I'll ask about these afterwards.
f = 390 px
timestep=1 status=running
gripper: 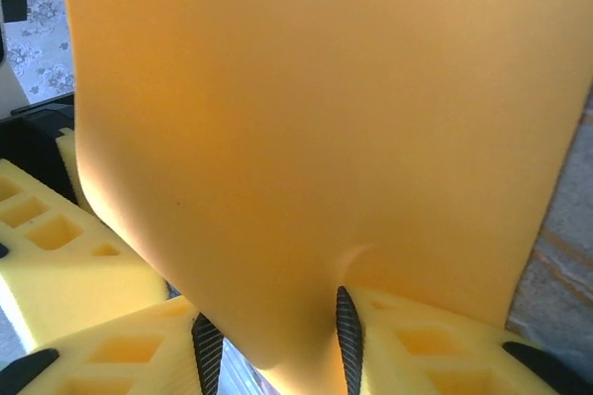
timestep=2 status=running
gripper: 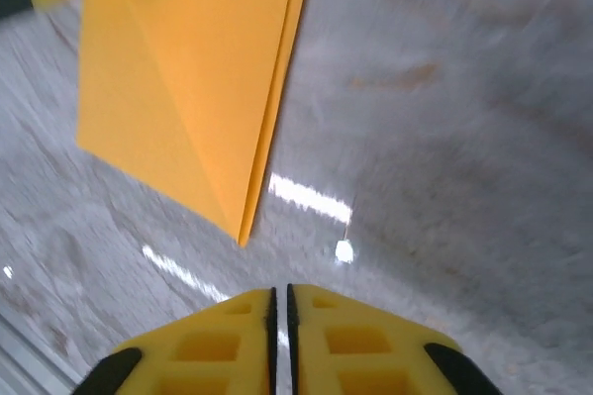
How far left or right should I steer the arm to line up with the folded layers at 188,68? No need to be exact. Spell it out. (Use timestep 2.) Thirty millimetres left
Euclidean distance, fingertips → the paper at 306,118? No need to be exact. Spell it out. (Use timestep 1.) Forty-six millimetres
